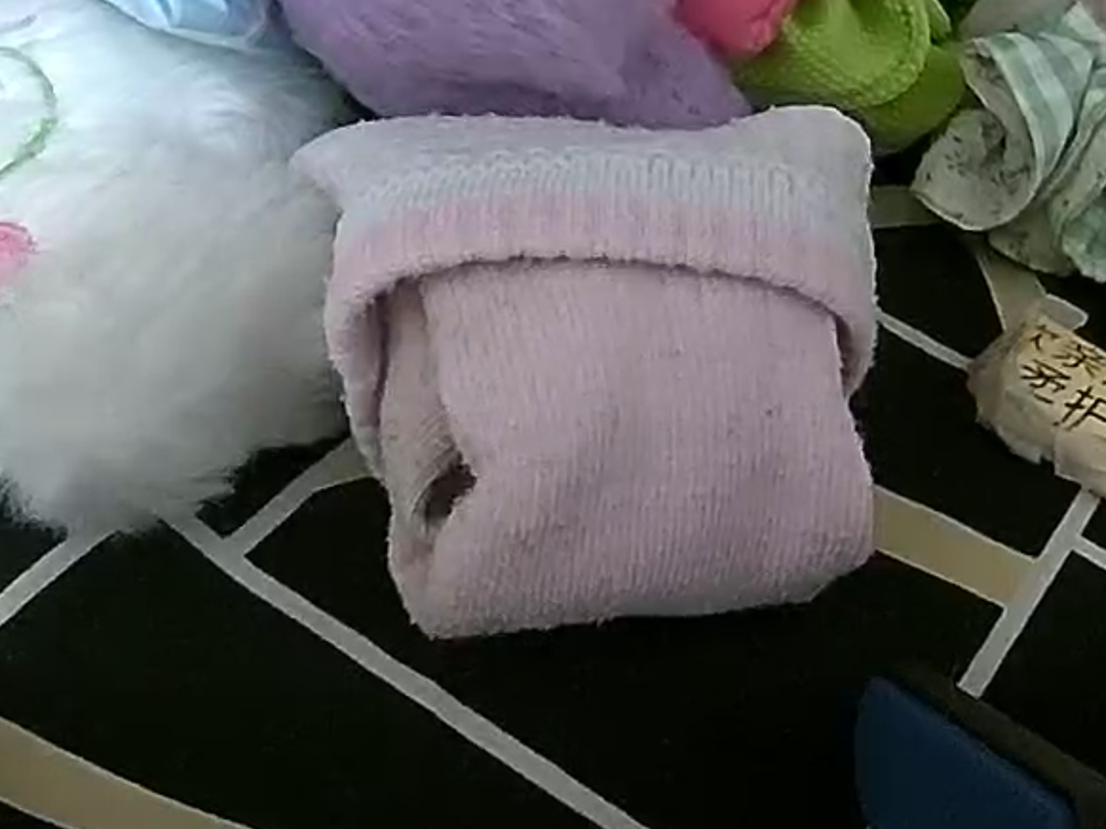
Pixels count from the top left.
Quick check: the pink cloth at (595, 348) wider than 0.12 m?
no

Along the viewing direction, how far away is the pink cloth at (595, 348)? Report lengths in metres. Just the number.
0.143

